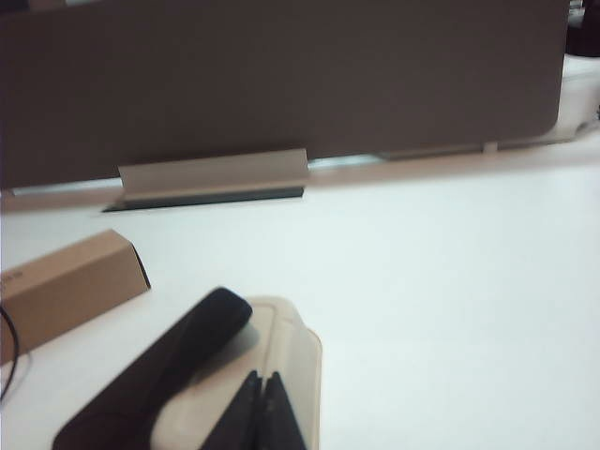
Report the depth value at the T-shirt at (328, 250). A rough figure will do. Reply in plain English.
I don't see any T-shirt in this image.
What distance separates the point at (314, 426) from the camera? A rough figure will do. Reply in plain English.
It's 12 inches away.
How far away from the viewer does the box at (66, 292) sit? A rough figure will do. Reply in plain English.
17 inches, roughly.
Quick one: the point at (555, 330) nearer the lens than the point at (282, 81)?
yes
